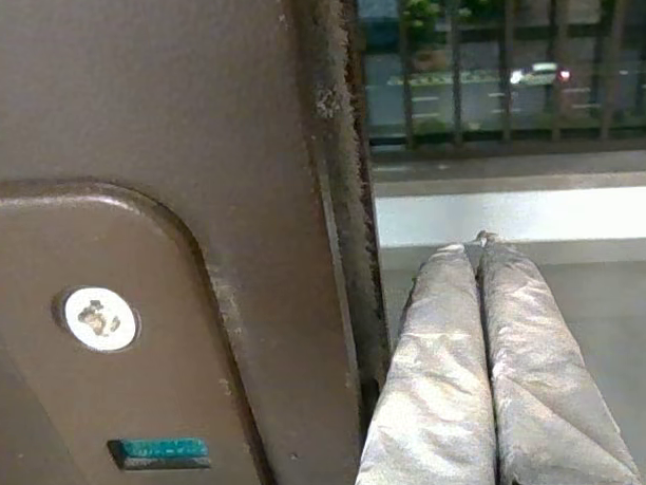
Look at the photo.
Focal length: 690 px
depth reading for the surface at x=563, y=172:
6 feet
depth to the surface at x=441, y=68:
6 feet
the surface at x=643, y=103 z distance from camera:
6 feet
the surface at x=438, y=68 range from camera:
6 feet
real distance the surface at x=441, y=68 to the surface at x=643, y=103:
2 feet
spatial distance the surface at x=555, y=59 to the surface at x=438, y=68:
1 foot
